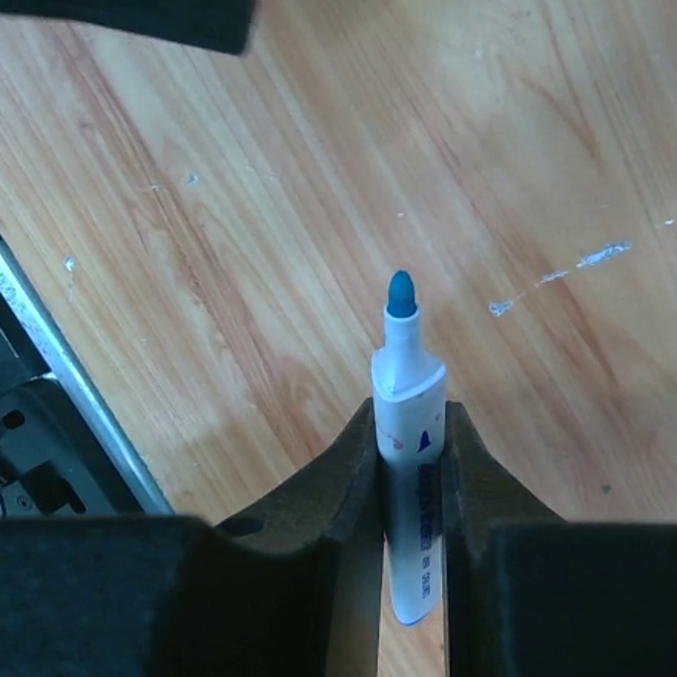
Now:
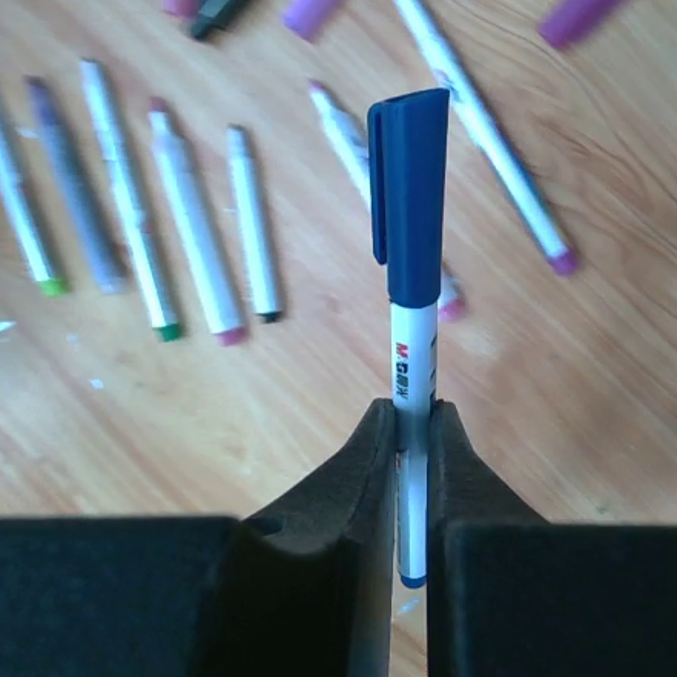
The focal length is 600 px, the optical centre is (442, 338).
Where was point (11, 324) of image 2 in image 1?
out of view
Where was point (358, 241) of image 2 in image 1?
out of view
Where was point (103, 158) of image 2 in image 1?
out of view
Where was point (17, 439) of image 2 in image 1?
out of view
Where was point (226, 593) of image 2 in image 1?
on the gripper
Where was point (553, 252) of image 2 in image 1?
out of view
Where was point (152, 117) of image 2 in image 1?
out of view
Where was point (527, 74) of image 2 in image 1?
out of view
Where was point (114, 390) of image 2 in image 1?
out of view
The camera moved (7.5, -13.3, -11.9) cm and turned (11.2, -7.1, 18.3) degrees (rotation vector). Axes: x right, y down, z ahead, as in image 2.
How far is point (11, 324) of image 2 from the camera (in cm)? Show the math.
In image 1: out of view, so can't triangulate
Depth by eye ~ 31.1 cm
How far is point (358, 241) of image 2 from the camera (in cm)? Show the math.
In image 1: out of view, so can't triangulate
Depth by eye ~ 25.2 cm
